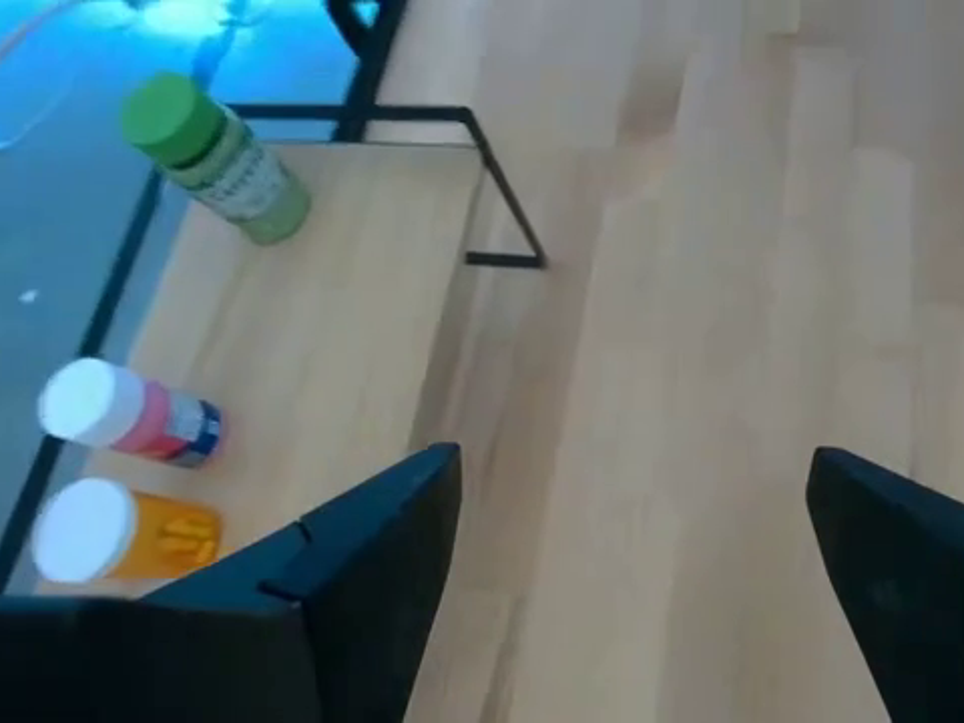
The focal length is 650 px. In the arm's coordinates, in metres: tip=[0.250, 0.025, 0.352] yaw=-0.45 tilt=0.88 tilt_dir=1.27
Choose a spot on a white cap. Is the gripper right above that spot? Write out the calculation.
White cap: at (83, 533)
Going straight down, the gripper lands at: (698, 670)
Error right in the picture ≈ -0.254 m
Error up in the picture ≈ 0.041 m
Picture right, in the arm's axes = (cos(yaw), sin(yaw)) = (cos(-0.45), sin(-0.45)) = (0.900, -0.435)
Picture up, in the arm's axes = (-sin(yaw), cos(yaw)) = (0.435, 0.900)
Move = error right × picture right + error up × picture up = -0.254 × (0.900, -0.435) + 0.041 × (0.435, 0.900) = (-0.211, 0.147) m
Target = tip + move = (0.250, 0.025) + (-0.211, 0.147) = (0.039, 0.172) m
Length of the move = √((-0.211)² + 0.147²) = 0.257 m
Lined up (within 0.02 m)? 0.257 ≥ 0.02, so no
